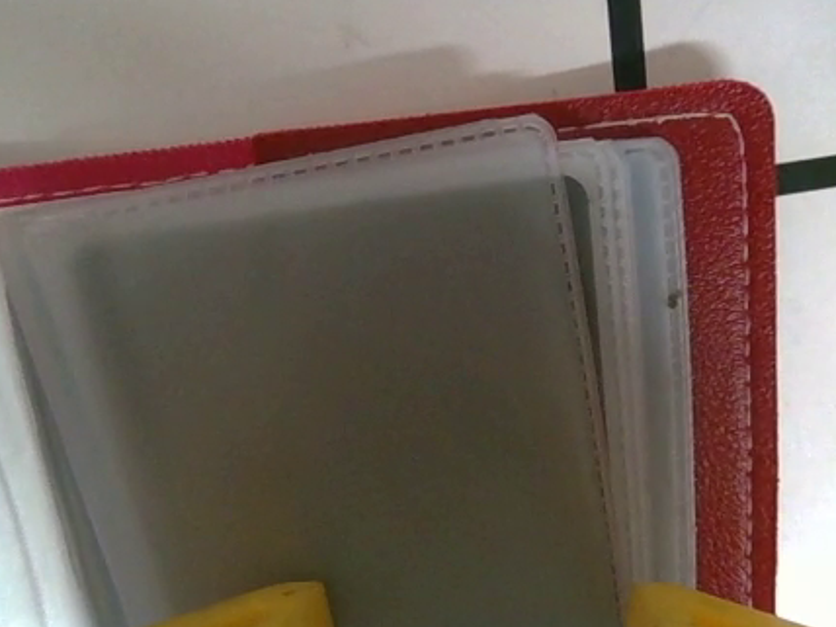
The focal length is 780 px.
1. To line up with the red card holder at 751,354, should the gripper head left or head right?
right
2. In the camera frame, which vertical direction should the end effector take to move away from the grey credit card at 467,530: up or down?
down
3. Would a person carrying the red card holder at 751,354 over to the grey credit card at 467,530 have to move it toward the right or the left side of the photo?
left
